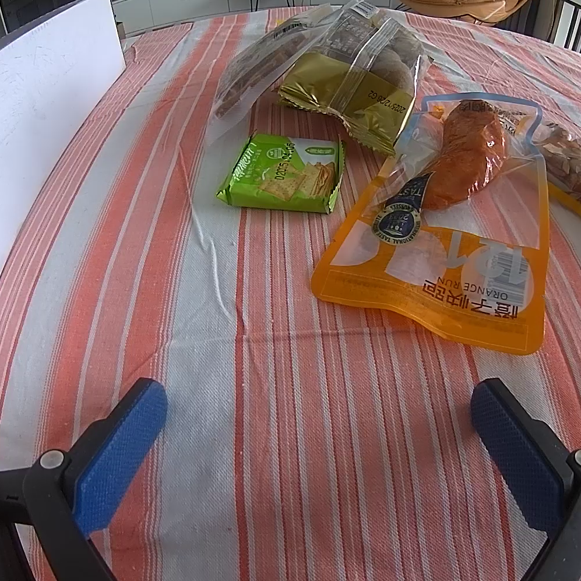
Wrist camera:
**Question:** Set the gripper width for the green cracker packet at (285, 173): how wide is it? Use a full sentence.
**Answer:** From the image, the width of the green cracker packet at (285, 173) is estimated at 5.1 centimeters.

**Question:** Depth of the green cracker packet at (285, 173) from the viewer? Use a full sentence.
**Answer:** From the viewpoint of this photo, the green cracker packet at (285, 173) is 16.3 centimeters away.

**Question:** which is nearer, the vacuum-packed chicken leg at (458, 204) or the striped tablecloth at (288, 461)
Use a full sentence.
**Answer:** Between the vacuum-packed chicken leg at (458, 204) and the striped tablecloth at (288, 461), the one more in the foreground is the striped tablecloth.

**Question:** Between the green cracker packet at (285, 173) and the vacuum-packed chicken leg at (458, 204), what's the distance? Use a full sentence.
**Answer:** The 3D distance between the green cracker packet at (285, 173) and the vacuum-packed chicken leg at (458, 204) comes to 8.5 centimeters.

